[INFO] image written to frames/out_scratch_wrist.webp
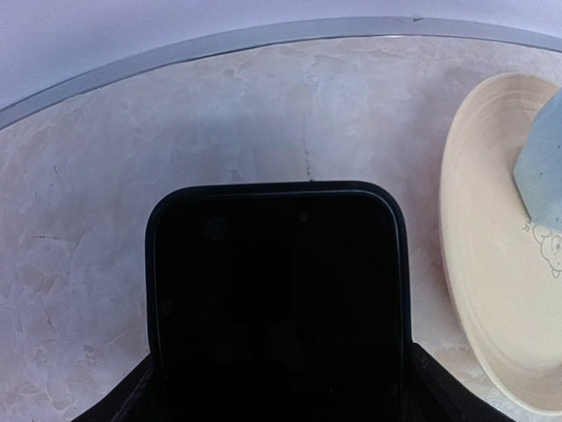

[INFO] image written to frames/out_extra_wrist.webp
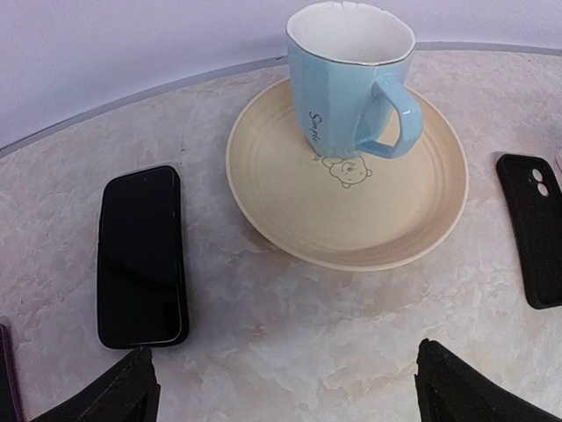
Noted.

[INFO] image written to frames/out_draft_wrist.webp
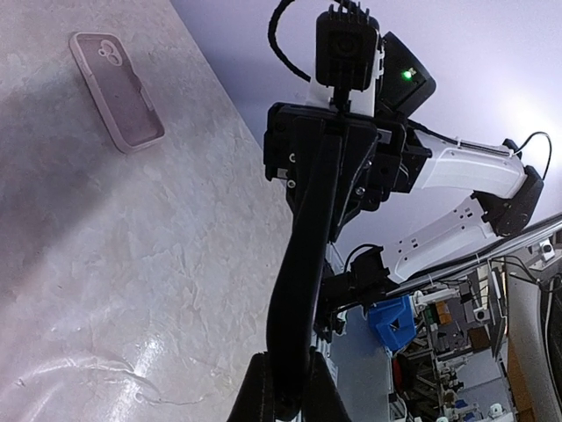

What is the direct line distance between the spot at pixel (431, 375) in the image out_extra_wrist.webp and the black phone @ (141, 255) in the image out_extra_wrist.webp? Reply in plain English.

About 211 mm apart.

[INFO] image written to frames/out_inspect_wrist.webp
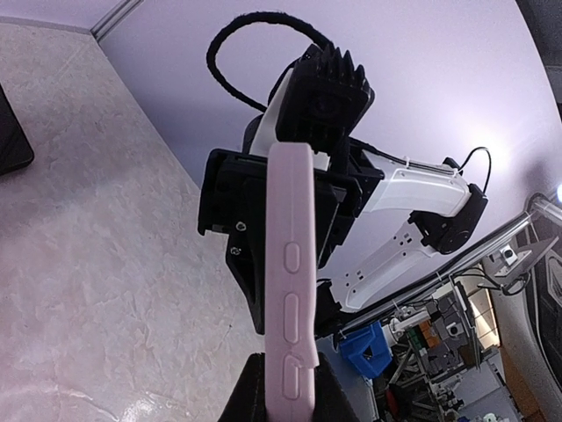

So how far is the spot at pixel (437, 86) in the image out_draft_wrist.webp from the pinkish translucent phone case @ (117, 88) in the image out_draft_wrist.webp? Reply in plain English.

roughly 575 mm

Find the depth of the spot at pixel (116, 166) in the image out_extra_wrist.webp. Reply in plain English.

About 279 mm from the camera.

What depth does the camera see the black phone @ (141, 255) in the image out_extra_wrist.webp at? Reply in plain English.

The black phone @ (141, 255) in the image out_extra_wrist.webp sits about 222 mm away.

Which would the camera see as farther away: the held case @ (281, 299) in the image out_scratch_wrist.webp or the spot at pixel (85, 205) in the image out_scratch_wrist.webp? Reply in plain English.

The spot at pixel (85, 205) in the image out_scratch_wrist.webp.

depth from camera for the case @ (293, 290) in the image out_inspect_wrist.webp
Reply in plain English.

Somewhere near 69 mm.

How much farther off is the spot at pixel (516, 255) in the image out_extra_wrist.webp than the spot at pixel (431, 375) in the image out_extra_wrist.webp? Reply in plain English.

Estimated 133 mm.

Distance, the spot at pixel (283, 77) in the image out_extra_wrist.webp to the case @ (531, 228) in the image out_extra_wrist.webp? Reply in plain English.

Best guess: 295 mm.

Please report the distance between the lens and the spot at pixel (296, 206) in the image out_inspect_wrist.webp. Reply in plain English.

The spot at pixel (296, 206) in the image out_inspect_wrist.webp sits about 75 mm away.

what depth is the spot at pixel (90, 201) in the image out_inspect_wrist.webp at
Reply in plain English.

Somewhere near 332 mm.

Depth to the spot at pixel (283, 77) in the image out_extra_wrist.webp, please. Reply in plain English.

About 318 mm from the camera.

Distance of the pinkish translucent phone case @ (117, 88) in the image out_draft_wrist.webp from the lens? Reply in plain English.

Around 286 mm.

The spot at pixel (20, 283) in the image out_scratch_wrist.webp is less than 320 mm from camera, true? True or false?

True

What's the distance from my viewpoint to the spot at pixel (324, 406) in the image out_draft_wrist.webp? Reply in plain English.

Approximately 63 mm.

